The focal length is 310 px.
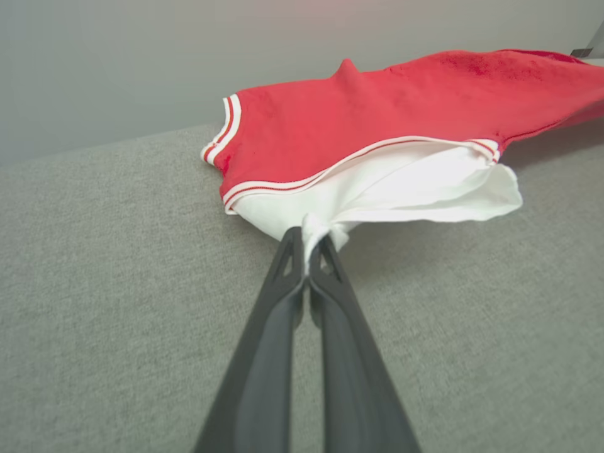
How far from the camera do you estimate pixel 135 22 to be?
1.236 feet

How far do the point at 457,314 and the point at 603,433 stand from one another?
0.079m

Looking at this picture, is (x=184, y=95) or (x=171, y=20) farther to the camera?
(x=184, y=95)

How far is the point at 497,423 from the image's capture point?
0.138m

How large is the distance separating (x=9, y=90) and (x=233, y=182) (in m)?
0.436

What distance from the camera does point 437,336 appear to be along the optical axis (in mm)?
159

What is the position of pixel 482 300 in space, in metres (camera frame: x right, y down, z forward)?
(0.100, 0.041, 0.172)

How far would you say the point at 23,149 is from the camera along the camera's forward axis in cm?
46.1

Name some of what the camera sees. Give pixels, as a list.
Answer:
- sleeve [396,189]

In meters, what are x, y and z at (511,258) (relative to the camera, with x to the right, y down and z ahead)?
(0.129, 0.019, 0.190)

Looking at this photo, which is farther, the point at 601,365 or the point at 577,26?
the point at 577,26

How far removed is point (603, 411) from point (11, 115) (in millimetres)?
678

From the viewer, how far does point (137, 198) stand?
0.704 ft

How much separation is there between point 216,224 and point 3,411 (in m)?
0.137

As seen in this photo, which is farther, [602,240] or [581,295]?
[602,240]

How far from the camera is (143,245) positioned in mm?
189

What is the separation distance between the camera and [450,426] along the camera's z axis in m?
0.137

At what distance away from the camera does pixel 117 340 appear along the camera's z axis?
0.152 m
